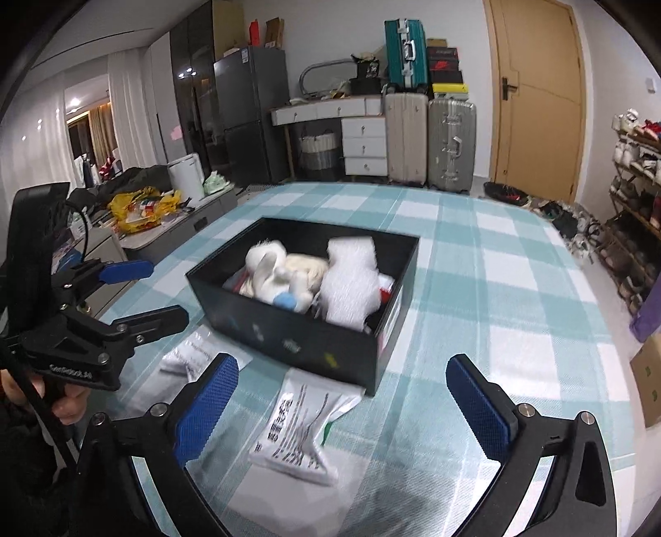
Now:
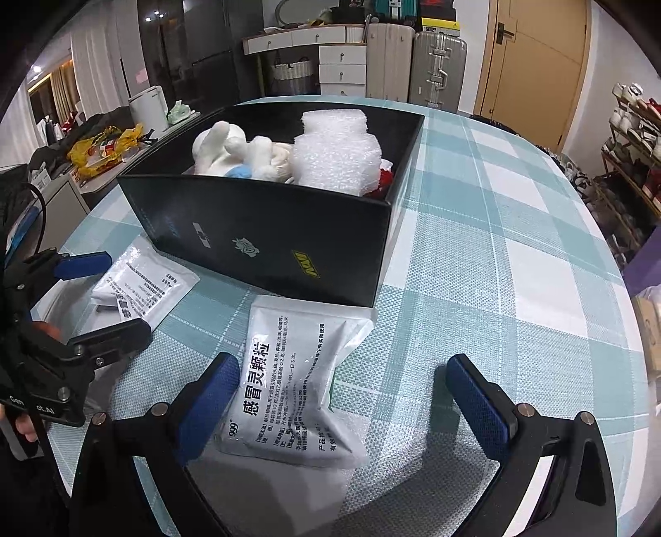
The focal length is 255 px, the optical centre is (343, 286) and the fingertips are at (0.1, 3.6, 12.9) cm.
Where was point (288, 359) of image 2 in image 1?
[303, 412]
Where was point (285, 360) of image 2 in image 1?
[300, 412]
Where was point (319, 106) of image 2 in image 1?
[340, 232]
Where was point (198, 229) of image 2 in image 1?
[256, 328]
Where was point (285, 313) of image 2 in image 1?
[306, 384]
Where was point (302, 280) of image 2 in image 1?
[327, 367]
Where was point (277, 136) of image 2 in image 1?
[308, 244]
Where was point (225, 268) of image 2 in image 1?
[271, 353]
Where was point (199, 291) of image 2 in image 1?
[250, 367]
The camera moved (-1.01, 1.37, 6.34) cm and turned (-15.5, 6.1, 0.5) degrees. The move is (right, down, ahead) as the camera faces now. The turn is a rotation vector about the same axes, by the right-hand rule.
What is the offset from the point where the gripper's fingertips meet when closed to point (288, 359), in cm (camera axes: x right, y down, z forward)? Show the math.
Match in image 1: (303, 412)
Lens distortion: too large to triangulate
Estimated depth ≈ 11.2 cm
Right of the camera ≈ -2.5 cm
Down from the camera ≈ 3.4 cm
From the fingertips = (right, down, depth) - fingertips = (-2.5, 3.4, 11.2) - (0.1, 3.6, 12.9) = (-2.6, -0.2, -1.7) cm
Between the fingers? maybe
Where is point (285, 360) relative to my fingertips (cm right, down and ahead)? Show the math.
Match in image 1: (300, 412)
Lens distortion: too large to triangulate
Estimated depth ≈ 11.1 cm
Right of the camera ≈ -2.6 cm
Down from the camera ≈ 3.4 cm
From the fingertips = (right, down, depth) - fingertips = (-2.6, 3.4, 11.1) - (0.1, 3.6, 12.9) = (-2.7, -0.2, -1.8) cm
Between the fingers? maybe
